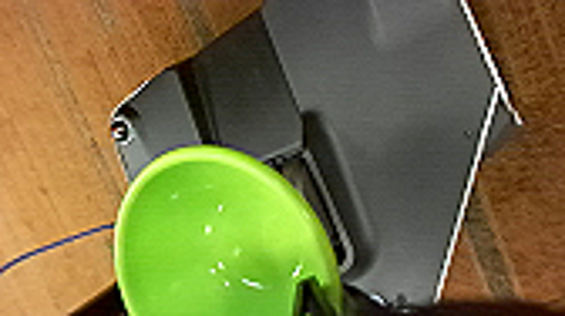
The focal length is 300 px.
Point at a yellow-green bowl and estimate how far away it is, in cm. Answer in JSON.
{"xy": [223, 237], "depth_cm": 15.8}
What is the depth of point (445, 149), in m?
0.363
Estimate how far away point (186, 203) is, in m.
0.151
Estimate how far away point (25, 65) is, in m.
1.160
